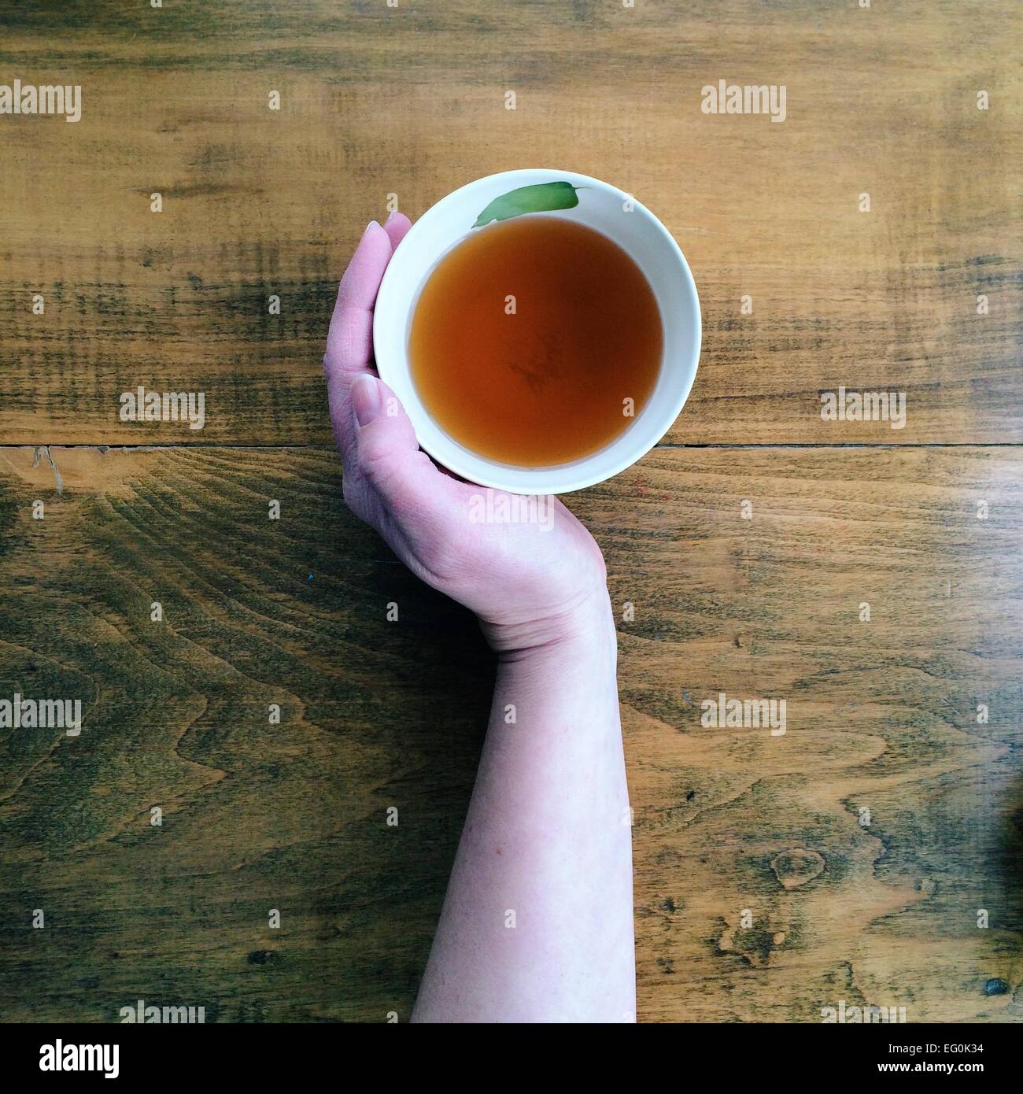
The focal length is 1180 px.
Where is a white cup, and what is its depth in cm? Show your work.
Location: (585, 212)
Opposite edges: (378, 297), (699, 348)
Size in the image = sqrt((699 - 378)**2 + (348 - 297)**2) = 325 px
Real size ~ 12.0 cm
Depth = focal length * real size / size in the image = 1180 * 12.0 / 325 = 43.6 cm
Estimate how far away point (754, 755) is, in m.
0.547
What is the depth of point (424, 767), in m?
0.545
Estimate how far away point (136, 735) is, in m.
0.543
